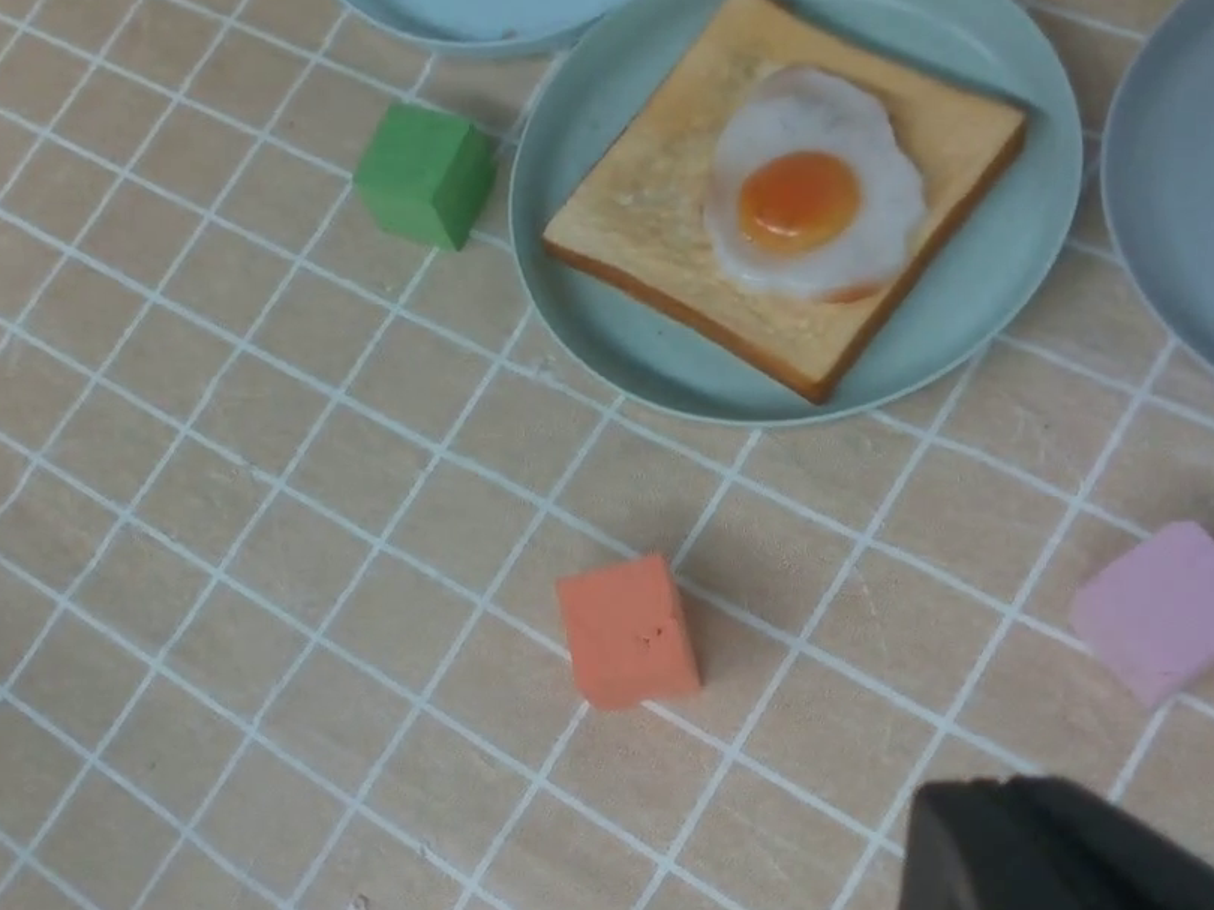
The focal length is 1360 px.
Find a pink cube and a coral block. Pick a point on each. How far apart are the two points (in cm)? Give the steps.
Pink cube: at (1172, 609), depth: about 36.6 cm
Coral block: at (627, 634), depth: about 40.7 cm
Gap in the image plane: about 14.1 cm
Depth gap = 40.7 - 36.6 = 4.1 cm
Straight-line distance = sqrt(gap in the image plane^2 + depth gap^2) = sqrt(14.1^2 + 4.1^2) = 14.7 cm
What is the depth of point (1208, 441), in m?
0.409
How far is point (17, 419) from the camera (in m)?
0.543
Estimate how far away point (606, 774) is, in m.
0.431
